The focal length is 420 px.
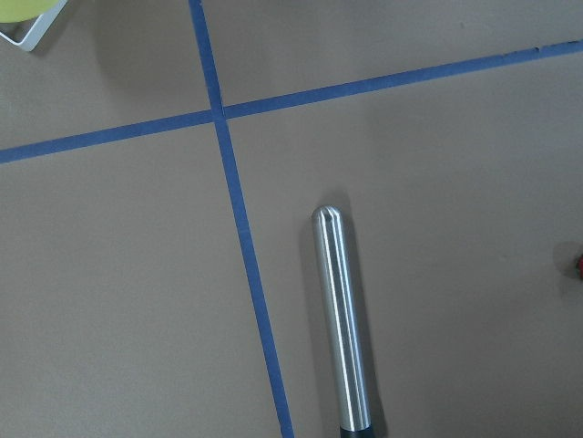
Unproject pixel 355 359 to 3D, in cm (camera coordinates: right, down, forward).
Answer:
(5.0, 10.9, 33.5)

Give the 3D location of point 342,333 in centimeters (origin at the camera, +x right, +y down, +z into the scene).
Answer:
(3.9, 8.8, 33.3)

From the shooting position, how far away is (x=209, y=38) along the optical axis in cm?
32.3

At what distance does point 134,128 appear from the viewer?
0.322 meters

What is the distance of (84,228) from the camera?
323mm

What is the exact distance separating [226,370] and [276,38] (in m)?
0.262

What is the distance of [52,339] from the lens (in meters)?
0.325

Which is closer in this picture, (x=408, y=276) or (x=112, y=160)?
(x=112, y=160)

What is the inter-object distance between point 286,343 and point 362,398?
0.074 metres

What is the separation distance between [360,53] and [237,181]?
13.9cm

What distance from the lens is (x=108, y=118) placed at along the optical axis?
0.320 metres

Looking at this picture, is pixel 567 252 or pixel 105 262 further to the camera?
pixel 567 252

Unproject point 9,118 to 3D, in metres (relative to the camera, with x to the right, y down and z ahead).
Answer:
(-0.211, -0.077, 0.315)

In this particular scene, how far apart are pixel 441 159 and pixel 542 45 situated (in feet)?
0.412

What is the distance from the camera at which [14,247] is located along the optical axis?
31.9cm

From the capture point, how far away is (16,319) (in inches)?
12.68

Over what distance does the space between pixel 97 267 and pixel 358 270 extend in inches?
8.00

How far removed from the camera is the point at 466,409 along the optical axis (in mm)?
354

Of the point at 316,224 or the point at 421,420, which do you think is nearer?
the point at 316,224

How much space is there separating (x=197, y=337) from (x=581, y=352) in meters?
0.324

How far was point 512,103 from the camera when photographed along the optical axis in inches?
13.56
